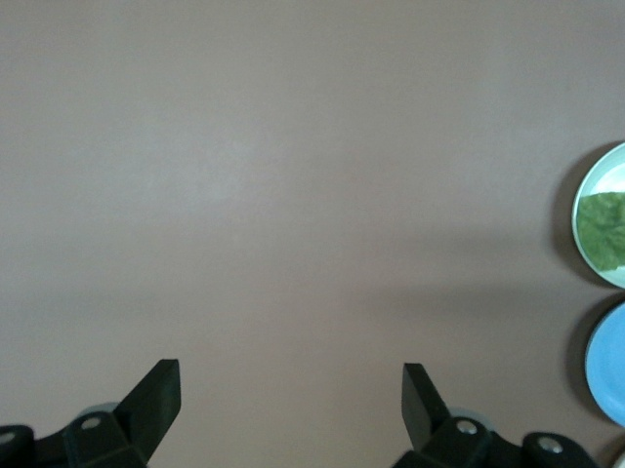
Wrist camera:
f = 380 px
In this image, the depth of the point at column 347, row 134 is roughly 503 millimetres.
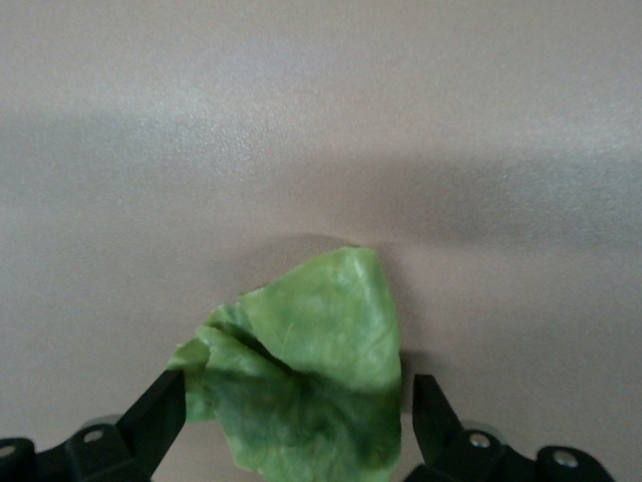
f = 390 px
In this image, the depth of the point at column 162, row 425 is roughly 131 millimetres.
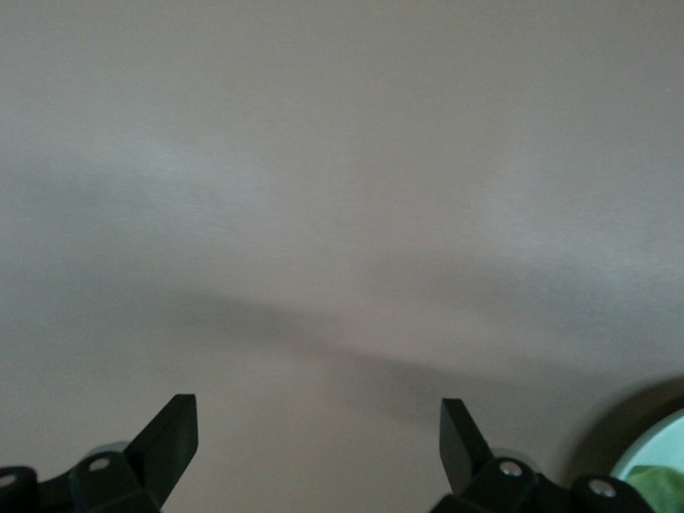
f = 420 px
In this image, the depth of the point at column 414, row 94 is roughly 256 millimetres.
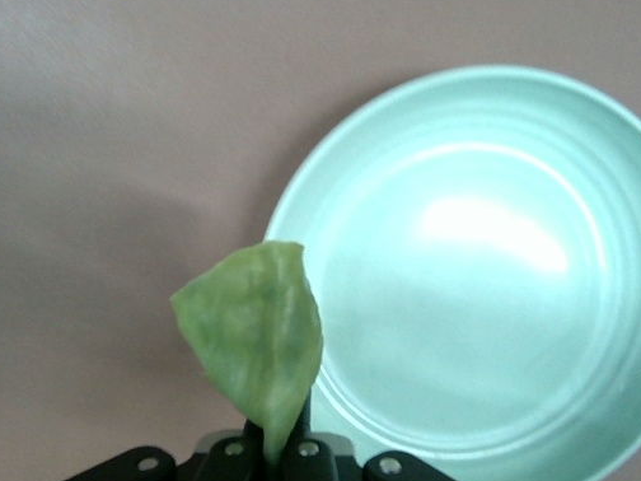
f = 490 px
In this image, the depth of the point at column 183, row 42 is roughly 207 millimetres.
